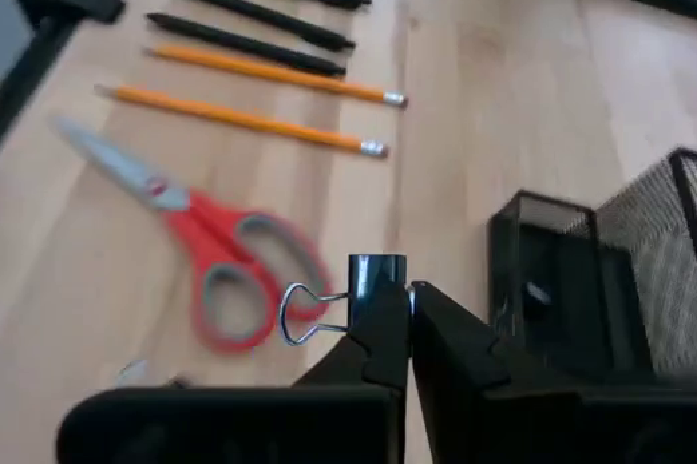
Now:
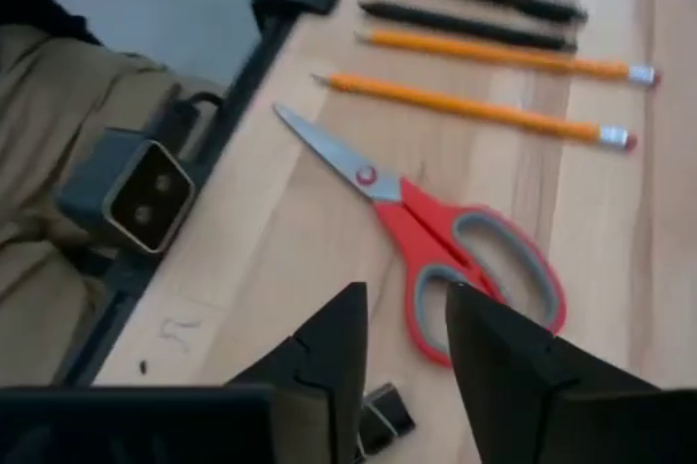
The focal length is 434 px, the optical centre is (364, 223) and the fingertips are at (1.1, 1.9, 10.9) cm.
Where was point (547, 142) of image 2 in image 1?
[320, 151]
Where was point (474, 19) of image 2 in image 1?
[261, 41]
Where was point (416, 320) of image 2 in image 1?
[206, 315]
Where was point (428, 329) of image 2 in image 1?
[216, 321]
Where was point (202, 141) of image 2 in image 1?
out of view
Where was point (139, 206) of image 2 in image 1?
out of view
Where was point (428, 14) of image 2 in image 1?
[218, 33]
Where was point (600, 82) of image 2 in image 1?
[364, 100]
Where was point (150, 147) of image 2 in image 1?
out of view
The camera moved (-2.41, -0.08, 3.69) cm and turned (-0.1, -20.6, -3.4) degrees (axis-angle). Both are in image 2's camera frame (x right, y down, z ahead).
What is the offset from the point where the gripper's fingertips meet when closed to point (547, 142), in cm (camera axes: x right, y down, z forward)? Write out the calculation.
Same point in image 1: (320, 151)
Lens distortion: small
With the camera's turn undone = (320, 151) rotated by (0.1, 20.6, 3.4) degrees = (483, 150)
Shift in x = 483 - 547 = -64 px
Pixels from centre = 483 - 364 = 119 px
Depth = (focal length * move right - pixels from centre * move ahead) / shift = (434 * (-2.41) - 119 * 3.69) / (-64) = (-1045.94 - 439.11) / (-64) = -1485.05 / (-64) = 23.2 cm
Right of the camera = (x - centre x) * depth / focal length = (547 - 364) * 23.2 / 434 = 9.8 cm
Down from the camera = (y - centre y) * depth / focal length = (142 - 223) * 23.2 / 434 = -4.3 cm
From the fingertips = (right, down, depth) - fingertips = (9.8, -4.3, 23.2) - (1.1, 1.9, 10.9) = (8.7, -6.2, 12.3) cm
Would the fingertips close on that exact spot? no
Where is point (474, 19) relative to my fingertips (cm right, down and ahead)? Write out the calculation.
Same point in image 1: (261, 41)
Lens distortion: small
With the camera's turn undone = (261, 41) rotated by (0.1, 20.6, 3.4) degrees = (430, 42)
Shift in x = 430 - 474 = -44 px
Pixels from centre = 430 - 364 = 66 px
Depth = (focal length * move right - pixels from centre * move ahead) / shift = (434 * (-2.41) - 66 * 3.69) / (-44) = (-1045.94 - 243.54) / (-44) = -1289.48 / (-44) = 29.3 cm
Right of the camera = (x - centre x) * depth / focal length = (474 - 364) * 29.3 / 434 = 7.4 cm
Down from the camera = (y - centre y) * depth / focal length = (19 - 223) * 29.3 / 434 = -13.8 cm
From the fingertips = (right, down, depth) - fingertips = (7.4, -13.8, 29.3) - (1.1, 1.9, 10.9) = (6.3, -15.7, 18.4) cm
Would the fingertips close on that exact spot? no
